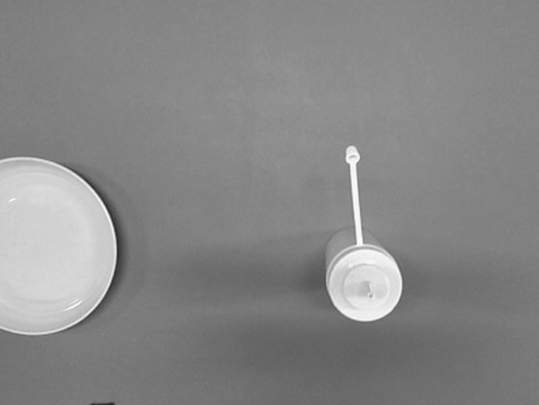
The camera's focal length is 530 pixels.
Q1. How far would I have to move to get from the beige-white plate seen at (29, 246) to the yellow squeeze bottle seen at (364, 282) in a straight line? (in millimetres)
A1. 403

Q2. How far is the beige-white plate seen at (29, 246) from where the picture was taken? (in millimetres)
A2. 618

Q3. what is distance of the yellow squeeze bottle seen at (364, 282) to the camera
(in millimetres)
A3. 419

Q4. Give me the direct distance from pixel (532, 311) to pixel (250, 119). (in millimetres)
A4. 388

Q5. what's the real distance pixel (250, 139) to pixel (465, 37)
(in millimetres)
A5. 260

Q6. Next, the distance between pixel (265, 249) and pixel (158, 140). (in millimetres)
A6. 171

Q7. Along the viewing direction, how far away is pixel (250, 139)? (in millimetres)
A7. 593

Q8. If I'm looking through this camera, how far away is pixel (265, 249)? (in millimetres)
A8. 598

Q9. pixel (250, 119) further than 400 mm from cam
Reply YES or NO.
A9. YES

